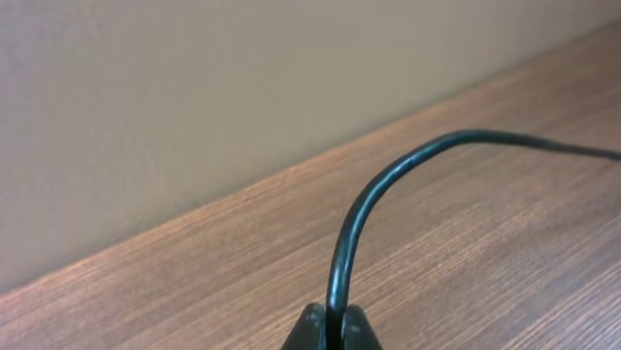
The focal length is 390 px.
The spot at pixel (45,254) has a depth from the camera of 12 inches.
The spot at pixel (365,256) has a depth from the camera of 11 inches.
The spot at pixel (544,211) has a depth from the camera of 11 inches.
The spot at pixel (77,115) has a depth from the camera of 11 inches.
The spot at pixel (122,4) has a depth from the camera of 10 inches.
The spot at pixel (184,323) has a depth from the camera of 10 inches.
